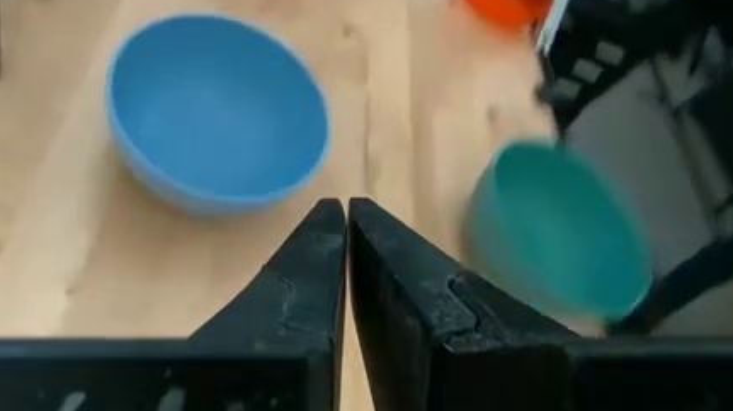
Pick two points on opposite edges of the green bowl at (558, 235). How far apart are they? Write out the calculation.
True size: about 14.6 cm
Opposite edges: (479, 182), (645, 292)
Size in the image = sqrt((645 - 479)^2 + (292 - 182)^2) = 199 px
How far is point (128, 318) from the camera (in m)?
0.322
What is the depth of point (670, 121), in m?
2.666
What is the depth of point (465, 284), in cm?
6.8
